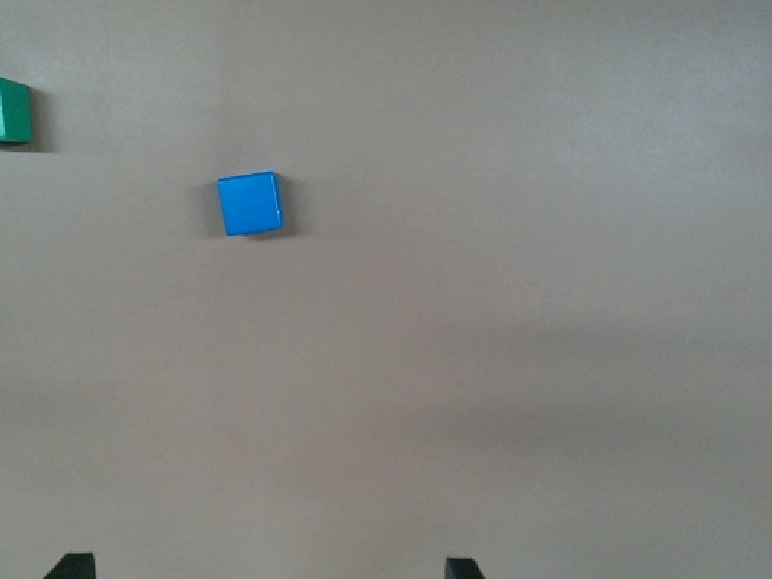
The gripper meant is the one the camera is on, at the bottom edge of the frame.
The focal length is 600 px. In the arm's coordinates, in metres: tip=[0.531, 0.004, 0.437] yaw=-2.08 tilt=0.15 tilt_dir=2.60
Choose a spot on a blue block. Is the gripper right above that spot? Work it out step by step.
Blue block: pixel (248, 196)
Where the gripper would land: (302, 300)
Error right in the image ≈ -0.044 m
Error up in the image ≈ 0.101 m
Image right, in the arm's axes = (cos(yaw), sin(yaw)) = (cos(-2.08), sin(-2.08)) = (-0.487, -0.873)
Image up, in the arm's axes = (-sin(yaw), cos(yaw)) = (0.873, -0.487)
Move = error right × image right + error up × image up = -0.044 × (-0.487, -0.873) + 0.101 × (0.873, -0.487) = (0.110, -0.011) m
New position = tip + move = (0.531, 0.004) + (0.110, -0.011) = (0.641, -0.007) m
Length of the move = √(0.110² + (-0.011)²) = 0.111 m
Lined up (within 0.02 m)? 0.111 ≥ 0.02, so no
